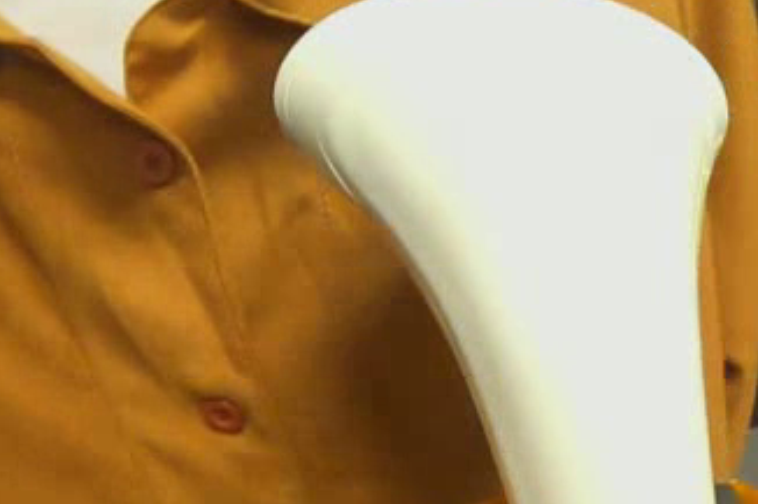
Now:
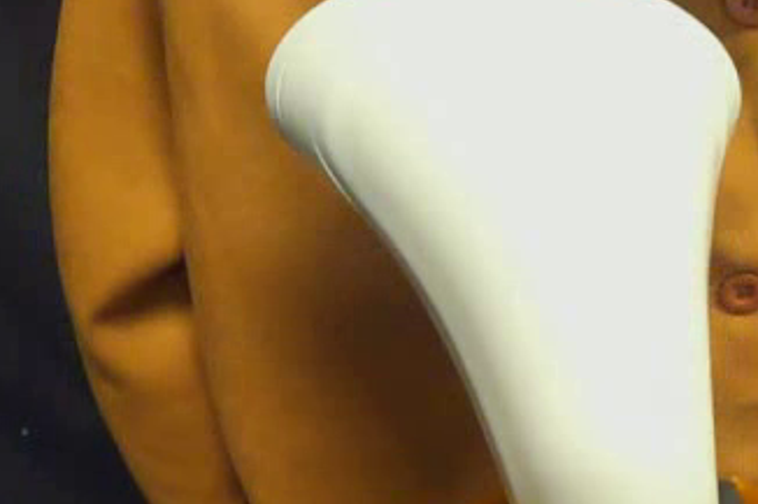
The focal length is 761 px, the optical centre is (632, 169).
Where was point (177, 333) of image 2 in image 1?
out of view
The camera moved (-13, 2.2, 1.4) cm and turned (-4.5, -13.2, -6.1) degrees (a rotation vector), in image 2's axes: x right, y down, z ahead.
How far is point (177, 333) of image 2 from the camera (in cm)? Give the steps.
Match in image 1: out of view, so can't triangulate
Depth by eye ≈ 22.0 cm
